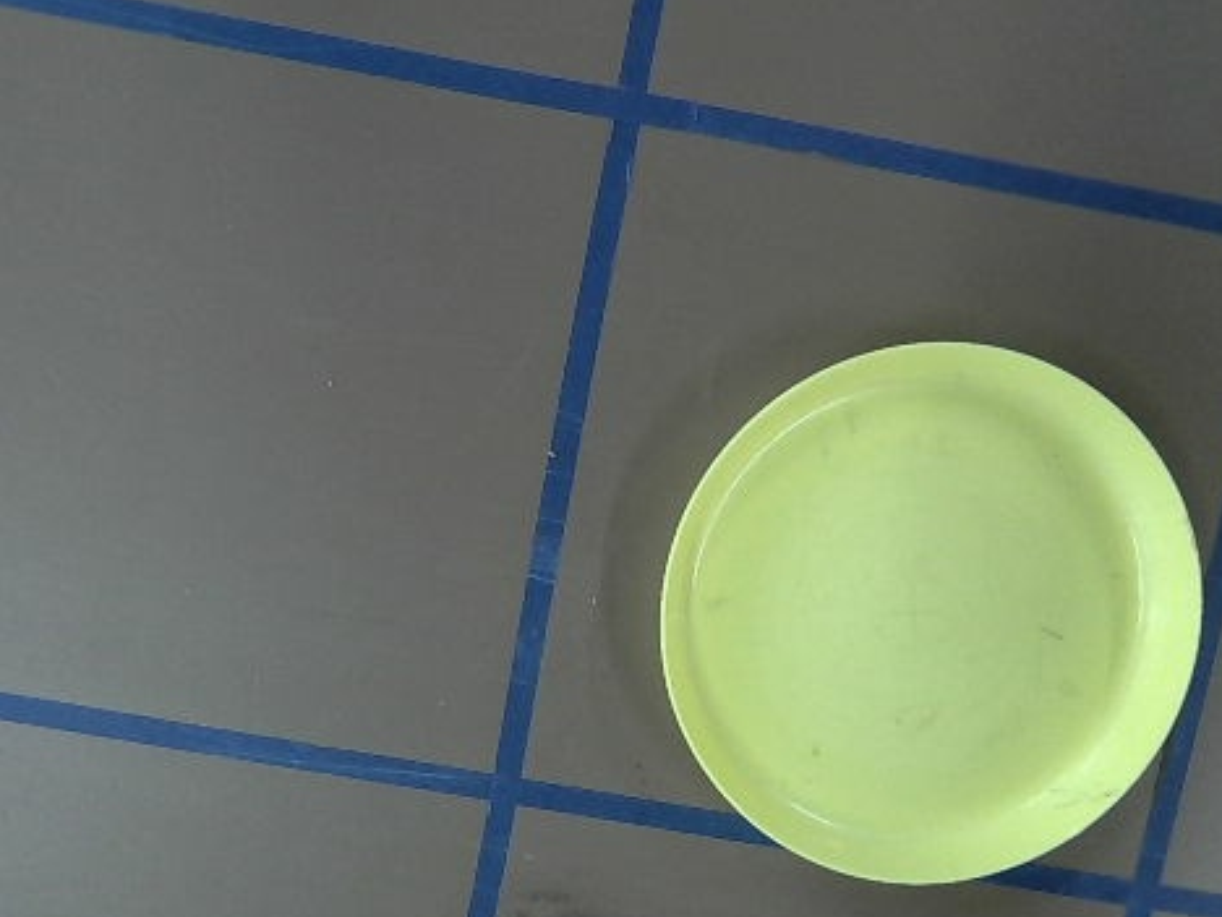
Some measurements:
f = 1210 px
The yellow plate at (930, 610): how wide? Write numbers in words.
Eighteen centimetres.

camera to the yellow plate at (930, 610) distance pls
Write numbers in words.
Forty-two centimetres.

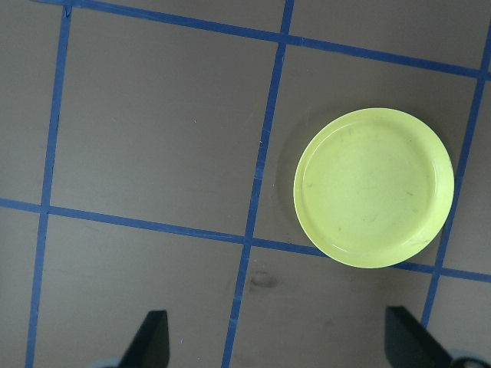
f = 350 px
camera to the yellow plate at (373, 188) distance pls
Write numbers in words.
Forty-one centimetres.

